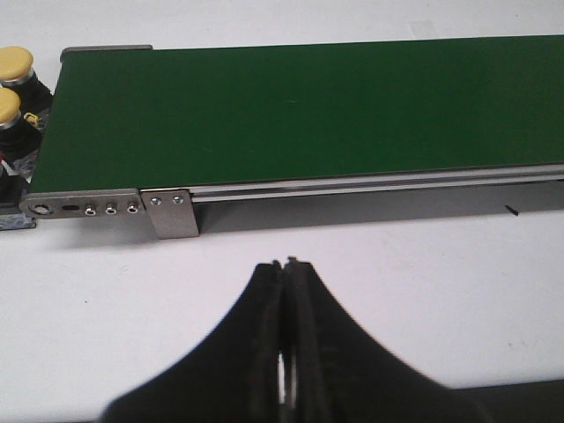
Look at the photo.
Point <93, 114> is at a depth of 13.6 in.
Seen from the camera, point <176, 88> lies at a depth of 14.3 in.
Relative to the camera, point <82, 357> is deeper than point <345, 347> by 9.2 in.
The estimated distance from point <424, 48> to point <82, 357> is 15.0 in.
